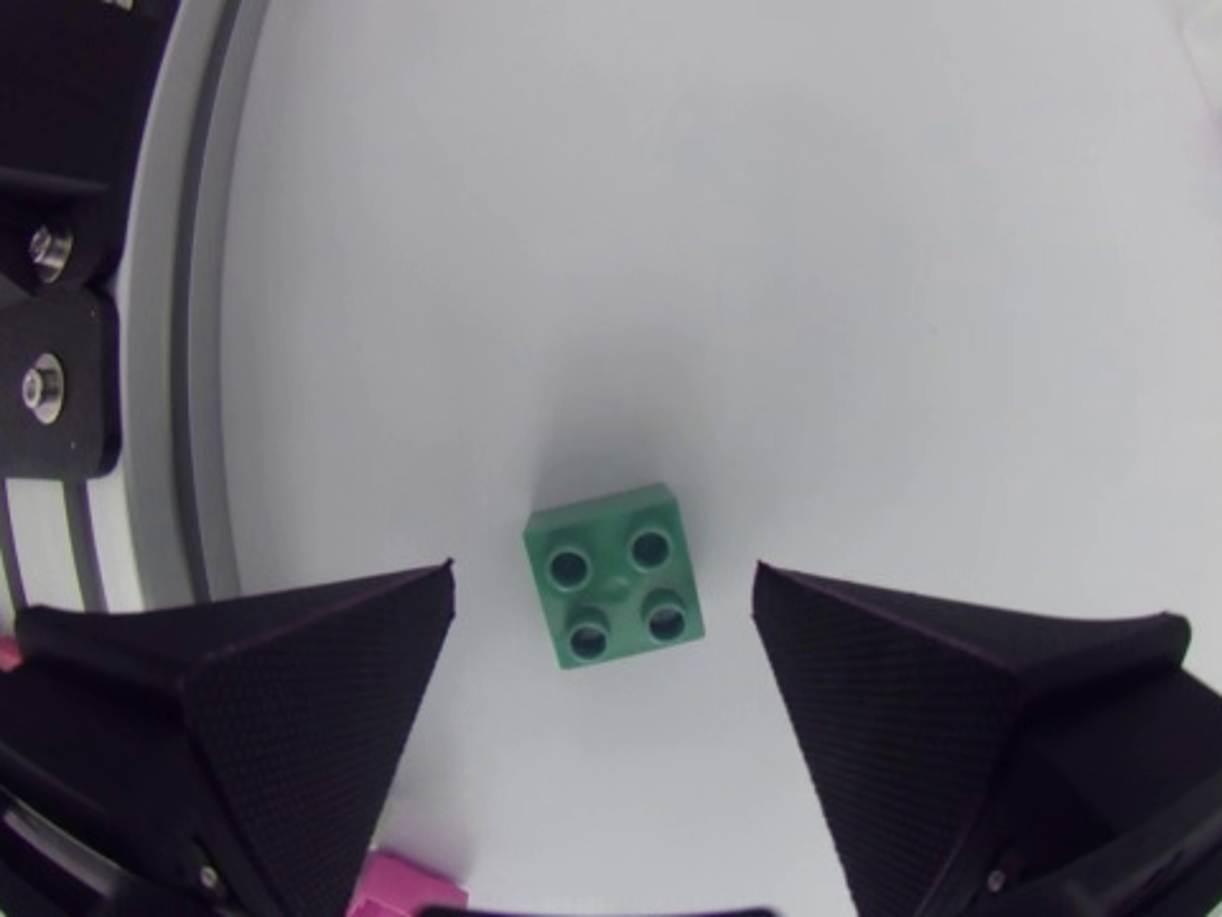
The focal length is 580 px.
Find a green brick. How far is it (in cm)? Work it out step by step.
Pixel: (609, 551)
Edges: (541, 593), (688, 559)
Span in pixels = sqrt((688 - 541)^2 + (593 - 559)^2) = 151 px
Actual span ≈ 2.9 cm
Depth = focal length * actual span / span in pixels = 580 * 2.9 / 151 = 11.1 cm
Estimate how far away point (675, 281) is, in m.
0.127
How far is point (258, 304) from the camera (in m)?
0.122
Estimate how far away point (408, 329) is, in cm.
12.5
